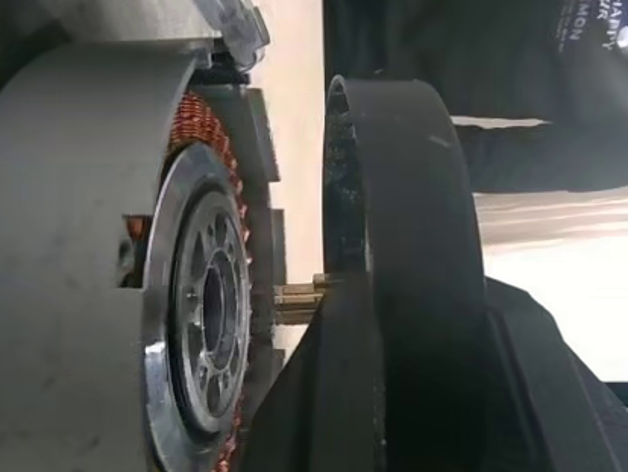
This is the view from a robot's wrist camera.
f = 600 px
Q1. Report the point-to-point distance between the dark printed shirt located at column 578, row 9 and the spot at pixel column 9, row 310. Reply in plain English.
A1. The straight-line distance between the dark printed shirt located at column 578, row 9 and the spot at pixel column 9, row 310 is 79.0cm.

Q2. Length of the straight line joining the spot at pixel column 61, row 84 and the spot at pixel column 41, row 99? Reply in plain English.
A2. As the crow flies, the spot at pixel column 61, row 84 to the spot at pixel column 41, row 99 is 0.4cm.

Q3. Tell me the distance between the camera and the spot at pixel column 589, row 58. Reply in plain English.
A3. From the lens, the spot at pixel column 589, row 58 is about 74.2cm away.

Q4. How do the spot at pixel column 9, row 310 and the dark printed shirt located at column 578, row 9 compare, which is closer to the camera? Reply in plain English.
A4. Depth-wise, of the spot at pixel column 9, row 310 and the dark printed shirt located at column 578, row 9, the nearer is the spot at pixel column 9, row 310.

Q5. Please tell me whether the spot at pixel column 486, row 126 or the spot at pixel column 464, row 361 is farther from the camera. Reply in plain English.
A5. From the camera's viewpoint, the farther of the spot at pixel column 486, row 126 and the spot at pixel column 464, row 361 is the spot at pixel column 486, row 126.

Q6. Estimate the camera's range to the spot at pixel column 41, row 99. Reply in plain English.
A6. The image puts the spot at pixel column 41, row 99 at a depth of 8.8cm.

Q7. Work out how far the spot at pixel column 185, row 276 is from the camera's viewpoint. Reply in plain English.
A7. The distance between the camera and the spot at pixel column 185, row 276 comes out to 10.4cm.

